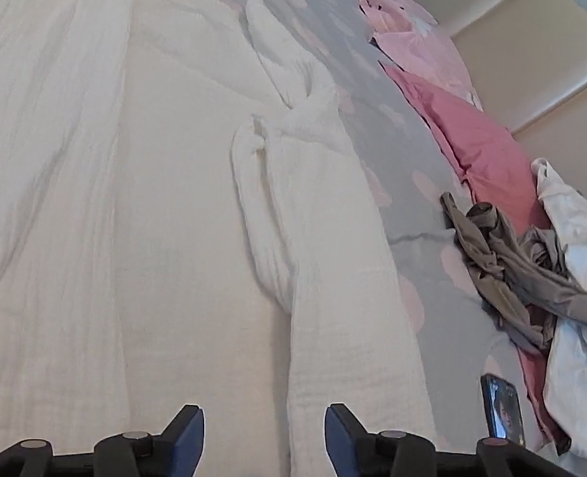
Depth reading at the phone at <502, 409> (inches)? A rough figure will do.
17
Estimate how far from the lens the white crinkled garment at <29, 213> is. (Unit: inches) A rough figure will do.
7
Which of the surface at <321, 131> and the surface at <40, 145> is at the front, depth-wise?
surface at <40, 145>
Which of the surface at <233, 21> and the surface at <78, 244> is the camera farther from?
surface at <233, 21>
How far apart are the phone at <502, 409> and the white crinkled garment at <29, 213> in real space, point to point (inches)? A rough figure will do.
18
